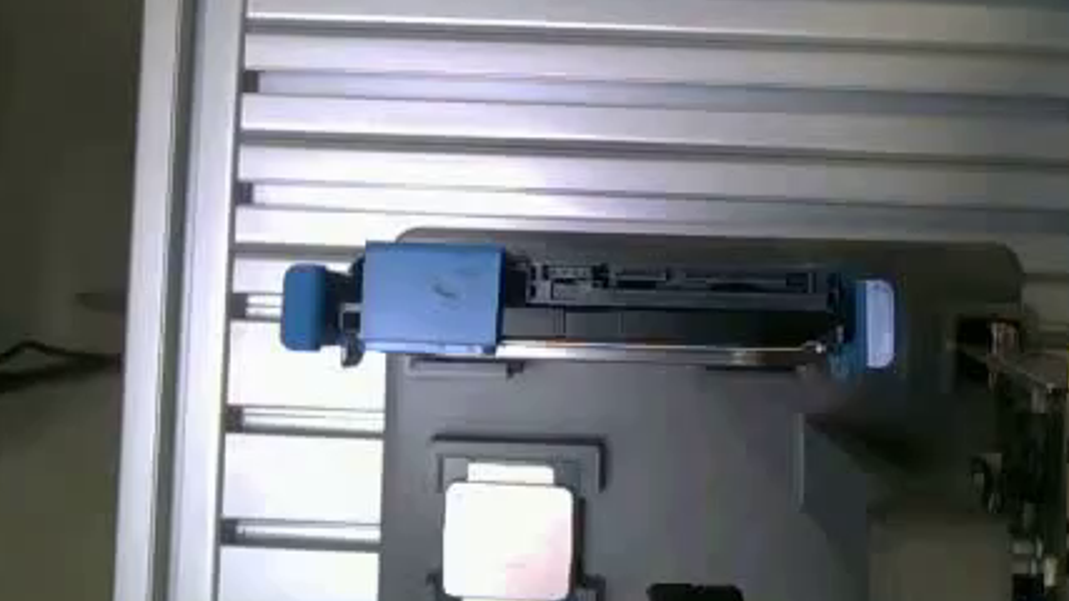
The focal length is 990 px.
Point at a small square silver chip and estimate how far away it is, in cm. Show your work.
Pixel: (506, 539)
Opposite edges: (444, 549), (574, 549)
Apparent size = 574 − 444 = 130 px
Real size ≈ 4.2 cm
Distance from the camera = focal length × real size / apparent size = 990 × 4.2 / 130 = 32.0 cm
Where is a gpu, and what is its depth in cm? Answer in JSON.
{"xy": [1022, 472], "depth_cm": 27.6}
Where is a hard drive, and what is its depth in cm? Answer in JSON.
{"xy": [602, 309], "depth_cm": 18.8}
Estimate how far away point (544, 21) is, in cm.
34.8
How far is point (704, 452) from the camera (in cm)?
33.4
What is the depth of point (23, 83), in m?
1.18
